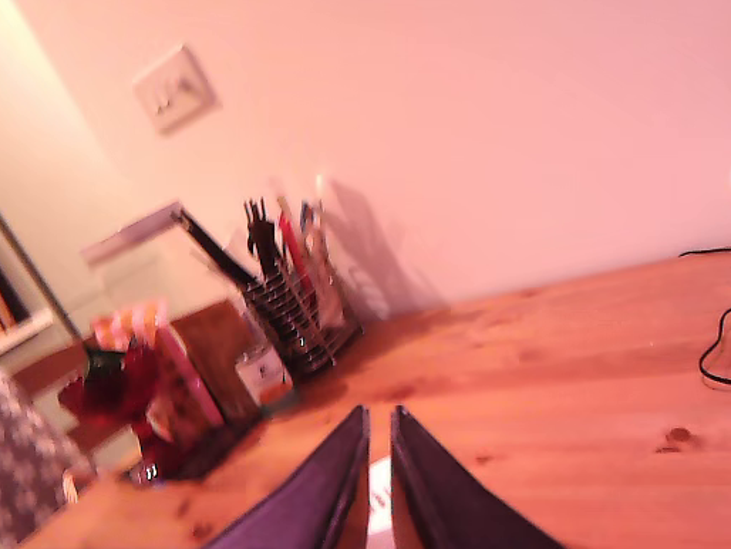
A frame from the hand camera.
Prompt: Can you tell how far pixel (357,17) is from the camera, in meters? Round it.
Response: Around 0.76 m.

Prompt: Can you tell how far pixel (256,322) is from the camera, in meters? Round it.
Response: Around 0.87 m.

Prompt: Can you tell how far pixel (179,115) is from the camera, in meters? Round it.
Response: Around 0.97 m.

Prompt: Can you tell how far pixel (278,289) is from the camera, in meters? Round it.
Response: Around 0.87 m.

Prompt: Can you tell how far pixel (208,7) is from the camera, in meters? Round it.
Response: Around 0.86 m.

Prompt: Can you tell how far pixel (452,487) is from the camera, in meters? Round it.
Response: Around 0.09 m.

